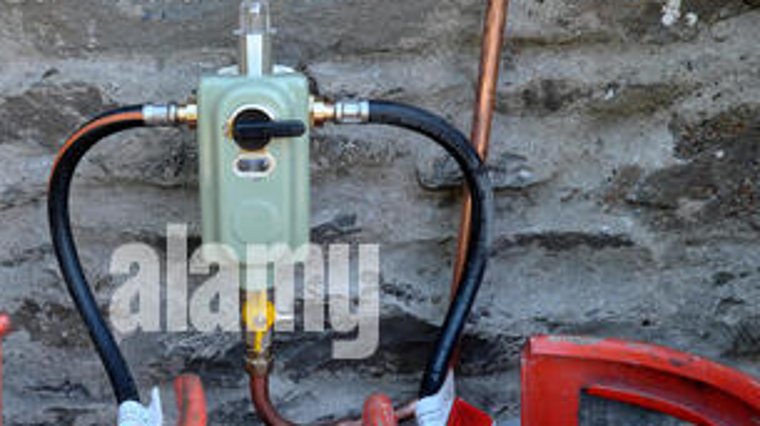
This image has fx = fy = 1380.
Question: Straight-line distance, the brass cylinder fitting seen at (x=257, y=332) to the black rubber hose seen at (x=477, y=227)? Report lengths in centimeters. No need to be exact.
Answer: Best guess: 20 cm.

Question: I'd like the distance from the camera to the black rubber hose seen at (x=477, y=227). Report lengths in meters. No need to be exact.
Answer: Roughly 1.10 m.

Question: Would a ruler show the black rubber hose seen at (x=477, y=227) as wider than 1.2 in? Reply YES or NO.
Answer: NO.

